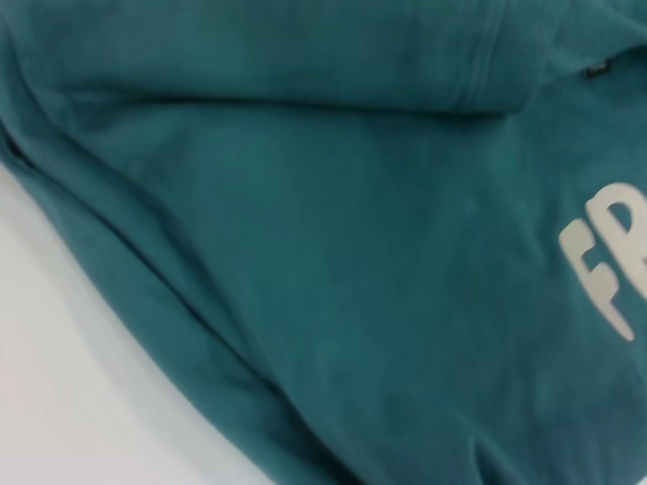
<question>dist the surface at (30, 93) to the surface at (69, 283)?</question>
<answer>Around 6.5 cm, point to point.</answer>
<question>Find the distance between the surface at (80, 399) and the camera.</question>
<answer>Roughly 18.4 cm from the viewpoint.</answer>
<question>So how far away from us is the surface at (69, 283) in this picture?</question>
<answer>Looks like 19.5 cm.</answer>
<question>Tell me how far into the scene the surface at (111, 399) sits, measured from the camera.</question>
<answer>Close to 18.6 cm.</answer>
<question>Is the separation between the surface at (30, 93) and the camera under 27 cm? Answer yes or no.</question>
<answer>yes</answer>
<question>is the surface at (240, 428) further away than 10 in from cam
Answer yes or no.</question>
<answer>no</answer>
